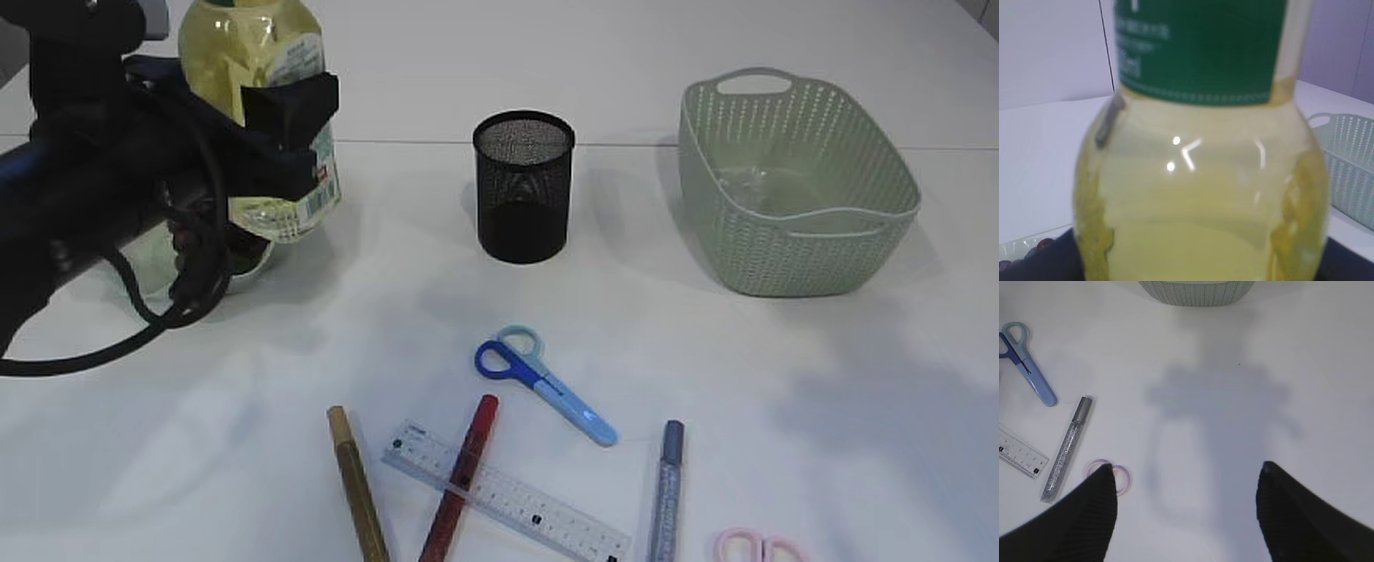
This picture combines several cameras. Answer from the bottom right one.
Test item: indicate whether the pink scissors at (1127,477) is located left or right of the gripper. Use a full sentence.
Relative to the end effector, the pink scissors at (1127,477) falls on the left.
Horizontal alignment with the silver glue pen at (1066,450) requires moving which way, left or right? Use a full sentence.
Relative to my fingers, the silver glue pen at (1066,450) is on my left.
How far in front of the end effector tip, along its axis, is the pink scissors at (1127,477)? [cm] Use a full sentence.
In the pointing direction, the distance still to close between the jaws and the pink scissors at (1127,477) is 18.1 cm.
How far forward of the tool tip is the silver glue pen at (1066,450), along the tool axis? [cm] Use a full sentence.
The gripper's remaining advance to be level with the silver glue pen at (1066,450) is 19.4 cm.
